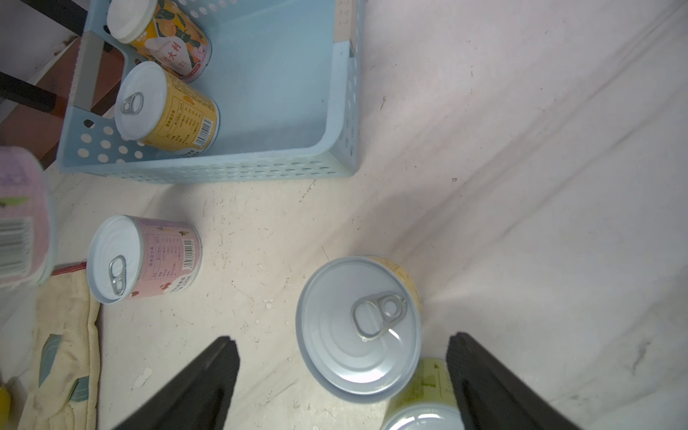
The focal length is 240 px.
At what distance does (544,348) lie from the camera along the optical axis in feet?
0.521

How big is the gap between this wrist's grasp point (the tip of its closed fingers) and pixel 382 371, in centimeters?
5.7

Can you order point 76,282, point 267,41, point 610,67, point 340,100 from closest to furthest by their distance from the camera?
point 340,100 < point 610,67 < point 267,41 < point 76,282

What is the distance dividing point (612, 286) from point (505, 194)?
0.260ft

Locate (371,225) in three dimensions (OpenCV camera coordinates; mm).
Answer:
(28, 12, 209)

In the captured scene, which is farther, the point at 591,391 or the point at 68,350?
the point at 68,350

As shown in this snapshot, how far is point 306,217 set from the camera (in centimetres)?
23.1

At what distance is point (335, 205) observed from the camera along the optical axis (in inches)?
8.79

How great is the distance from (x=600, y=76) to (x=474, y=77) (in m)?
0.080

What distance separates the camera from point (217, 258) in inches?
10.27

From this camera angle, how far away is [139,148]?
296 millimetres

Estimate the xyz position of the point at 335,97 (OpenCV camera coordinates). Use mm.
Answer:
(-3, -62, 143)

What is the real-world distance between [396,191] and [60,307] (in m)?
0.464

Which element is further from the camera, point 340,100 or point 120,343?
point 120,343

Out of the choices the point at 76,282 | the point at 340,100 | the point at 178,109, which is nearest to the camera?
the point at 340,100

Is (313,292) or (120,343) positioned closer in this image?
(313,292)

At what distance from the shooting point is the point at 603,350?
0.490ft

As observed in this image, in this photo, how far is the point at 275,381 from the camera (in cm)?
21.8

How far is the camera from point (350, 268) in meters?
0.148

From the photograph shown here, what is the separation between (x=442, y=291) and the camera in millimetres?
184

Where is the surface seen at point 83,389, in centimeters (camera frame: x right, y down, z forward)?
(-30.3, 19.8, 28.5)

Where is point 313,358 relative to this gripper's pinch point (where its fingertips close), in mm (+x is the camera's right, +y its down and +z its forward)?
(-17, 34, 52)

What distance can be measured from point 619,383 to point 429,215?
142mm

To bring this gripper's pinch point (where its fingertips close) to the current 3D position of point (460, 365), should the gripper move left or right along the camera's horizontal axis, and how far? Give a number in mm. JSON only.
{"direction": "right", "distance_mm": 45}

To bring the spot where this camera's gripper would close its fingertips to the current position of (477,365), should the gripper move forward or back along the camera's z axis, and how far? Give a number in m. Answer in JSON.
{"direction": "back", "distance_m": 0.017}

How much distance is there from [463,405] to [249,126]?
0.915ft

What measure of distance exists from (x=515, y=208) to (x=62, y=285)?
53.9cm
